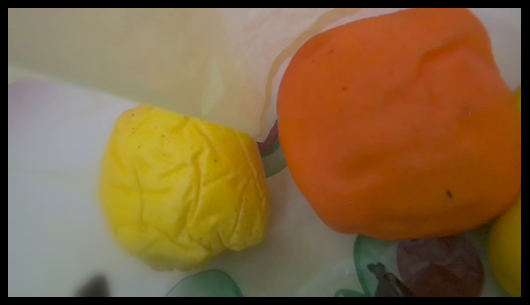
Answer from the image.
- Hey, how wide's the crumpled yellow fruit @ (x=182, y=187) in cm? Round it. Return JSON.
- {"answer_cm": 7}
